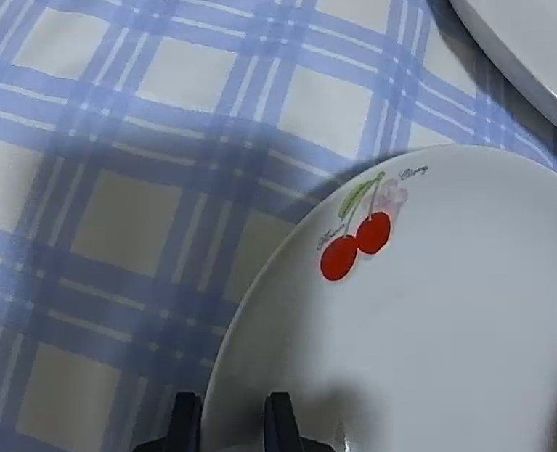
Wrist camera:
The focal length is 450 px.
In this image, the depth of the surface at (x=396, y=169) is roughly 12.9 centimeters.
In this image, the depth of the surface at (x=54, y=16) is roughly 14.4 centimeters.
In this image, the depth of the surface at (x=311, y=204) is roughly 14.2 centimeters.
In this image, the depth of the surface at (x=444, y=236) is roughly 14.7 centimeters.
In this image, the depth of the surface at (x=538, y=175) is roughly 14.1 centimeters.
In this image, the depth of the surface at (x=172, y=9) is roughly 15.5 centimeters.
